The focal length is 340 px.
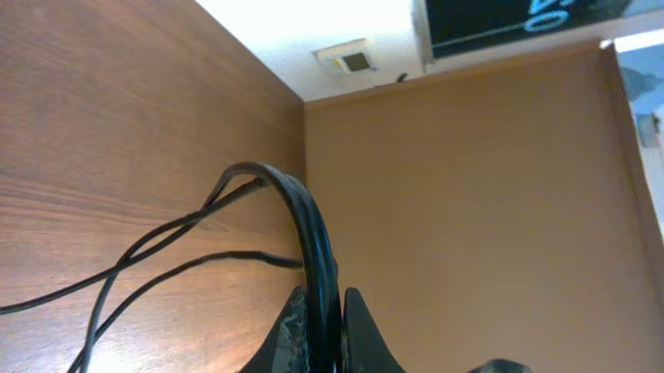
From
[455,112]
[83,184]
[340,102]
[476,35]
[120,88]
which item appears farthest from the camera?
[340,102]

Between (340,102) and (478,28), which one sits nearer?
(478,28)

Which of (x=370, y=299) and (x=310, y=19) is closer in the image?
(x=310, y=19)

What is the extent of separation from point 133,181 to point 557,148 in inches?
35.79

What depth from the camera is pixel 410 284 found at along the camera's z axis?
0.870 m

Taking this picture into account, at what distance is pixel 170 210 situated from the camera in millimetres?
518

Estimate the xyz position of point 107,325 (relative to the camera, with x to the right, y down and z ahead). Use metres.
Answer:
(-0.275, 0.170, 0.407)

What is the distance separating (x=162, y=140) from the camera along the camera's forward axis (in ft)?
1.698

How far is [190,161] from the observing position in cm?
57.0

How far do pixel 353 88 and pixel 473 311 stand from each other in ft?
2.246

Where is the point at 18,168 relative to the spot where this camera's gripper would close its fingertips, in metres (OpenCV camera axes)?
(-0.320, -0.053, 0.244)

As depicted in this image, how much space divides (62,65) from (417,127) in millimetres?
789

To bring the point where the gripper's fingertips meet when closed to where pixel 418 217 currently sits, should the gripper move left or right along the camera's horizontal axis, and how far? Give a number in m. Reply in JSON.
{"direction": "right", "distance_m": 0.228}

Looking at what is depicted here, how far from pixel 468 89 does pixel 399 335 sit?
68.3 centimetres

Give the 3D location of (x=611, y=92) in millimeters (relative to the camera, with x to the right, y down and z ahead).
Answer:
(672, -228, 804)

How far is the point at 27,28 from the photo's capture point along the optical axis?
0.361 meters

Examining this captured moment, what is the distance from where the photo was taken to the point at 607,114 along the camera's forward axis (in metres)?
0.806

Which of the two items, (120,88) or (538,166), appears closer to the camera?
(120,88)

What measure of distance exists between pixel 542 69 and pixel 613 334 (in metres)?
0.647

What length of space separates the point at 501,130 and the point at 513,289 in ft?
1.317

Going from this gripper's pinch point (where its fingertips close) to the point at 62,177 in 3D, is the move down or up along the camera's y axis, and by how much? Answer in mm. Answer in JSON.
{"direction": "up", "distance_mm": 44}

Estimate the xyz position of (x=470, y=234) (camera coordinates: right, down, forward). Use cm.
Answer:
(34.6, 12.0, 84.7)

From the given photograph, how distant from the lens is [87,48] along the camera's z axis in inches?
16.56

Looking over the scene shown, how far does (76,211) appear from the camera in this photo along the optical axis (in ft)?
1.270

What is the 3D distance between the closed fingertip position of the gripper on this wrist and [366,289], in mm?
850

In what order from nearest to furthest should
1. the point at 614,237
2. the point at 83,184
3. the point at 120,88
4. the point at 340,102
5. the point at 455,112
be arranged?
the point at 83,184 → the point at 120,88 → the point at 614,237 → the point at 455,112 → the point at 340,102

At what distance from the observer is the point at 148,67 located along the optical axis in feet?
1.665
